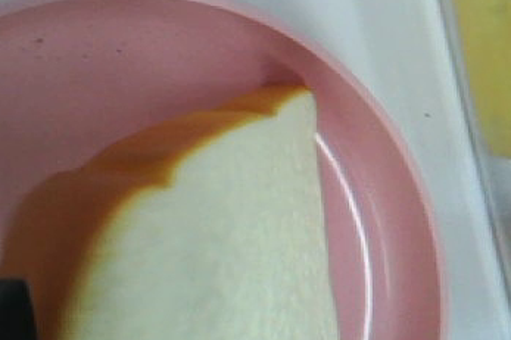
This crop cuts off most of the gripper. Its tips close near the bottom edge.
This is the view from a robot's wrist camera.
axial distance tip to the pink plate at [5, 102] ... 96 millimeters
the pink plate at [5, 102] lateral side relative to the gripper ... left
